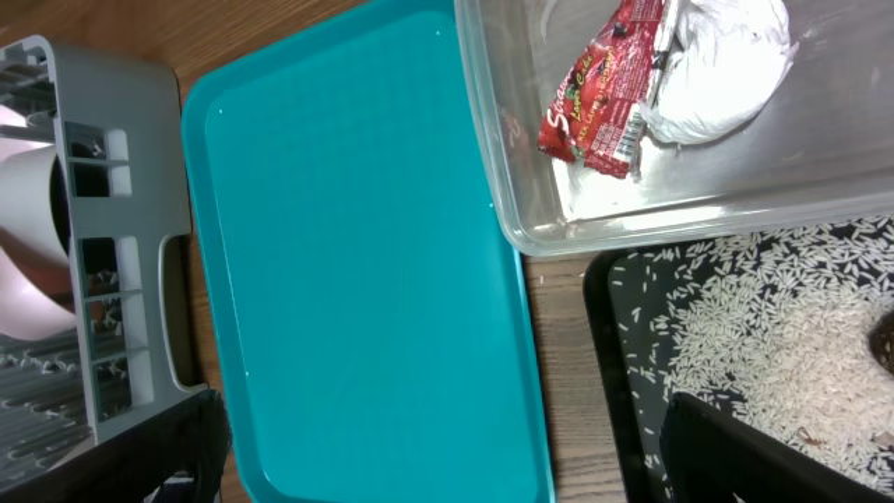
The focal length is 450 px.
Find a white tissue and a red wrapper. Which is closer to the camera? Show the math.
White tissue: pixel (731, 64), depth ≈ 22.1 cm
Red wrapper: pixel (591, 127), depth ≈ 27.2 cm
Compare the depths: 22.1 < 27.2
Closer: white tissue
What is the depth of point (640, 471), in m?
0.29
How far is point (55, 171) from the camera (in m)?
0.36
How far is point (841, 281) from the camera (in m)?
0.24
